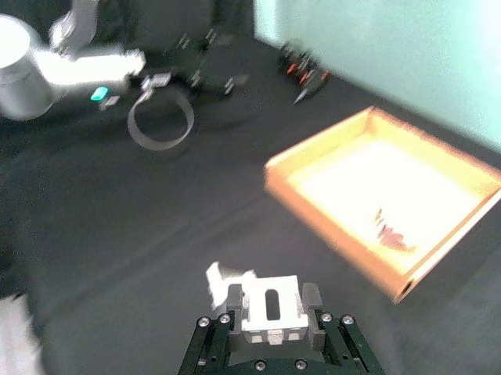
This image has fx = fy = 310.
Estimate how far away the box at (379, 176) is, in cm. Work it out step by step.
Real span ~ 20.6 cm
Endpoints: (325, 129), (455, 243)
Apparent span = sqrt((455 - 325)**2 + (243 - 129)**2) = 173 px
Depth = focal length * real span / apparent span = 310 * 20.6 / 173 = 36.9 cm
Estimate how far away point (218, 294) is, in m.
0.251
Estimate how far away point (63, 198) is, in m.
0.383
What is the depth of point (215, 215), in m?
0.363
